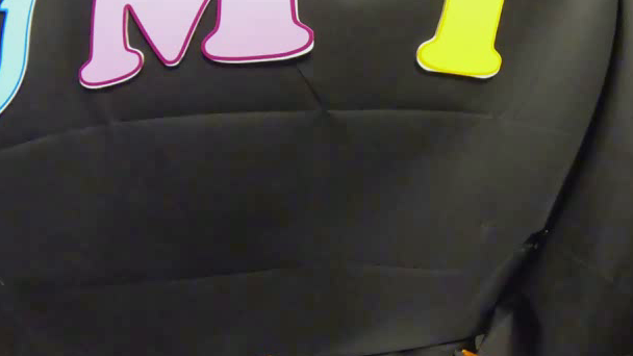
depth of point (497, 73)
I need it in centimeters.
About 47.5 cm.

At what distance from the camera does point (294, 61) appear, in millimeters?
Around 454 mm.

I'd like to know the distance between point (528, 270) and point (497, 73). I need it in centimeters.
Straight line: 54.7 cm.

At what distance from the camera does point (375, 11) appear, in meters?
Somewhere near 0.426 m.

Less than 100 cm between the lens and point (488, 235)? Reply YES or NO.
YES

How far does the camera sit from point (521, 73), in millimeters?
473 mm from the camera.

